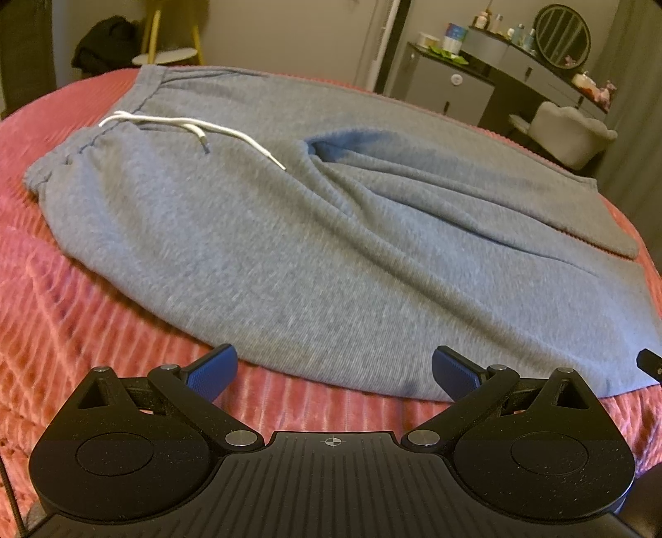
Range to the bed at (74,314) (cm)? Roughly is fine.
around 17 centimeters
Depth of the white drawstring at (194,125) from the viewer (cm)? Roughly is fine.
around 31 centimeters
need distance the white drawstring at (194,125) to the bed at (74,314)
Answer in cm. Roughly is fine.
around 25 centimeters
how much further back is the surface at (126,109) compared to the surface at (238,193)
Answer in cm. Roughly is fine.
around 6 centimeters
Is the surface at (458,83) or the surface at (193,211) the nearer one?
the surface at (193,211)
